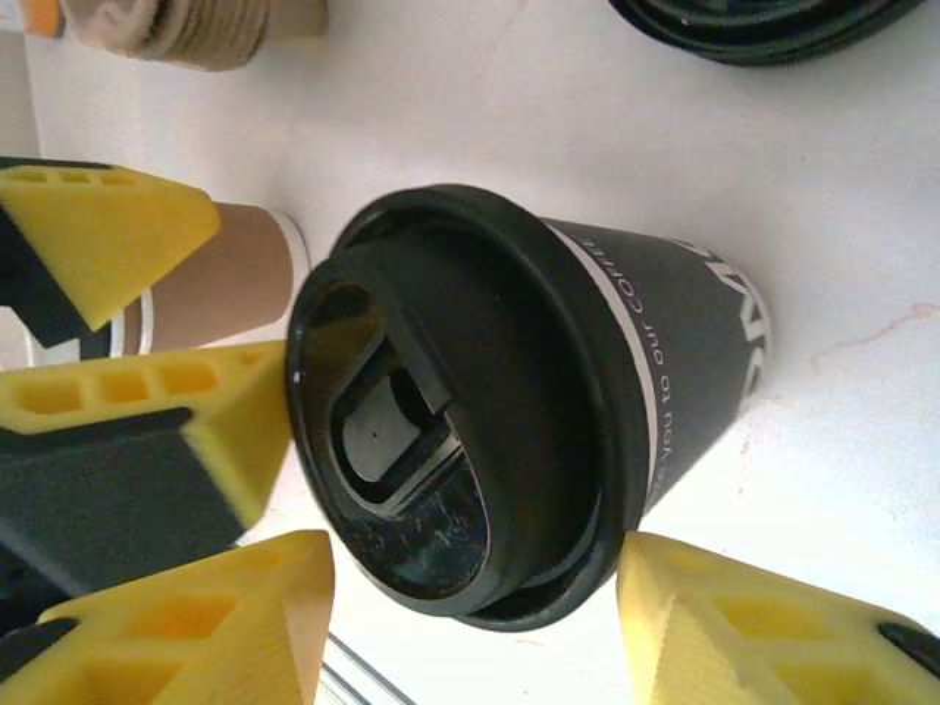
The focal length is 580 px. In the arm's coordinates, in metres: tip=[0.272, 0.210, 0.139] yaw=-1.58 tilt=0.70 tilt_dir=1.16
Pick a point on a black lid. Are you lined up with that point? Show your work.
Black lid: at (397, 434)
Spot straight below the gripper: (475, 558)
Offset right in the picture ≈ -0.020 m
Offset up in the picture ≈ 0.016 m
Picture right, in the arm's axes = (cos(yaw), sin(yaw)) = (cos(-1.58), sin(-1.58)) = (-0.009, -1.000)
Picture up, in the arm's axes = (-sin(yaw), cos(yaw)) = (1.000, -0.009)
Move = offset right × picture right + offset up × picture up = -0.020 × (-0.009, -1.000) + 0.016 × (1.000, -0.009) = (0.016, 0.020) m
Goal = tip + move = (0.272, 0.210) + (0.016, 0.020) = (0.288, 0.230) m
Distance to move = √(0.016² + 0.020²) = 0.026 m
Lined up (within 0.02 m)? 0.026 ≥ 0.02, so no
